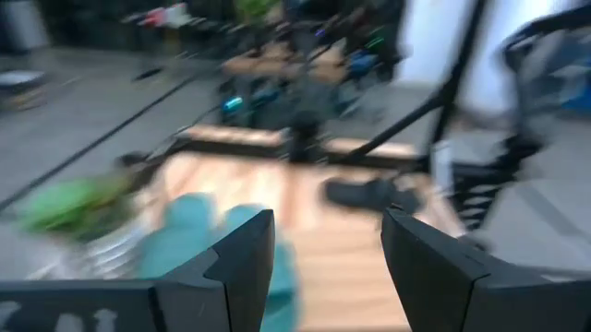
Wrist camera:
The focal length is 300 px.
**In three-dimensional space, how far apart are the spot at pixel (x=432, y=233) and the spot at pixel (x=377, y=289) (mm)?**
It comes to 415 mm.

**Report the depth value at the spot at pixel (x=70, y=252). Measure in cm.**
It's about 37.1 cm away.

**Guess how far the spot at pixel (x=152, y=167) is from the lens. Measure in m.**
Looks like 0.757 m.

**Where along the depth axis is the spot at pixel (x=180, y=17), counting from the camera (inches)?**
Maybe 144.1 in.

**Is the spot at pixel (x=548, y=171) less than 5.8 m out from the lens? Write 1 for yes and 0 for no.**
1

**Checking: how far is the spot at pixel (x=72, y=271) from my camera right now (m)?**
That's 0.385 m.

